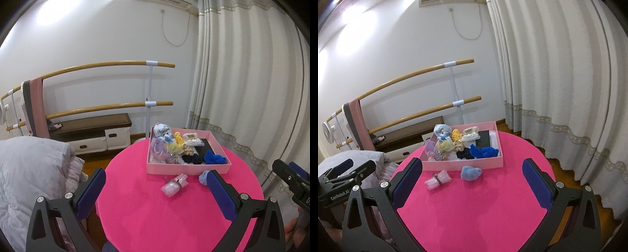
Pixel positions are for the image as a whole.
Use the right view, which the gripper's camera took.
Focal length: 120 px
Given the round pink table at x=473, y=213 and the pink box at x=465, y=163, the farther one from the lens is the pink box.
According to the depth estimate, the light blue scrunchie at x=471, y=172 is 30.6 cm from the camera.
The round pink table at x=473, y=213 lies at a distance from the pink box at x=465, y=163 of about 15.2 cm.
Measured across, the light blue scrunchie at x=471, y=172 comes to 5.4 cm.
